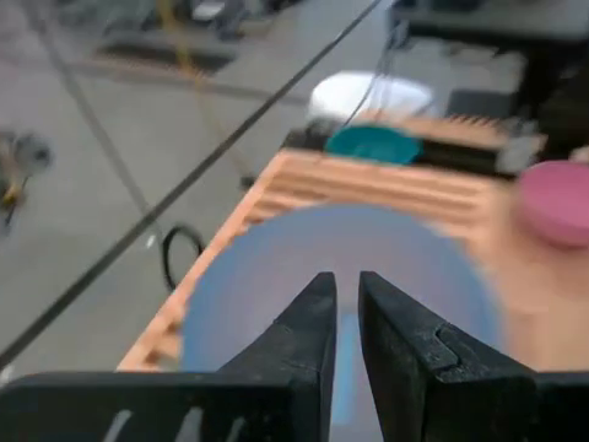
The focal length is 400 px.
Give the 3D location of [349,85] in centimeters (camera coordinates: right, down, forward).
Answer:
(20.8, -51.2, 149.5)

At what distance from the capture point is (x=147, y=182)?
2.19m

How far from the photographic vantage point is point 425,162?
2.381ft

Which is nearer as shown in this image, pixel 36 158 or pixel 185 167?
pixel 185 167

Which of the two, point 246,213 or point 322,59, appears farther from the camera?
point 322,59

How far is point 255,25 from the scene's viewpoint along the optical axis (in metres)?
4.07

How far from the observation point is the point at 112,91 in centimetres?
313.9

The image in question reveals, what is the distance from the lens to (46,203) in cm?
216.4

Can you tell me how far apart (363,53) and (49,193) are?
2533mm

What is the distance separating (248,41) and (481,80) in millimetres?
2139

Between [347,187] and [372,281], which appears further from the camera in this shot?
[347,187]

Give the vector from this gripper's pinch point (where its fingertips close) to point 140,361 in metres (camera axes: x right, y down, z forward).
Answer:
(-0.129, 0.083, 0.188)

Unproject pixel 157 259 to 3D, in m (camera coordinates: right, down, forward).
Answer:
(-0.594, 0.169, 1.764)

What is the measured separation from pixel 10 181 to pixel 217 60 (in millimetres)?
1864

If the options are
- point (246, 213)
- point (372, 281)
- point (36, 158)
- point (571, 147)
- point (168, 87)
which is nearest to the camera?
point (372, 281)

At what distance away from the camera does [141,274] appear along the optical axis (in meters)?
1.71

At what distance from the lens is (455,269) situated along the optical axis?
0.759 feet

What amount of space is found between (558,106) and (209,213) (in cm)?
159.9

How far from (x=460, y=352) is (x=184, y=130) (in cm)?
269.3

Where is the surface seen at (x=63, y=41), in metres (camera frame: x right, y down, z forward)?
(-2.350, -1.832, 4.158)

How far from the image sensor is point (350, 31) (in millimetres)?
3750

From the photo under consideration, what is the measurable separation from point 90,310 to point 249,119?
5.012ft

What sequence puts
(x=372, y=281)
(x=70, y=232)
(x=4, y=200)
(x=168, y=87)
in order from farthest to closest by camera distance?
(x=168, y=87)
(x=4, y=200)
(x=70, y=232)
(x=372, y=281)

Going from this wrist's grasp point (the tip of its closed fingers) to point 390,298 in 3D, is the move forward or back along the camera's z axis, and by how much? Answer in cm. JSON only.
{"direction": "back", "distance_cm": 2.0}

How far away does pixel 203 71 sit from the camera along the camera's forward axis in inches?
128.86

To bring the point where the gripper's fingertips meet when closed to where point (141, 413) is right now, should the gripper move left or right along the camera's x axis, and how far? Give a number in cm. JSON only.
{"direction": "left", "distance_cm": 3.0}

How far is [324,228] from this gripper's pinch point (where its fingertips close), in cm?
16.4
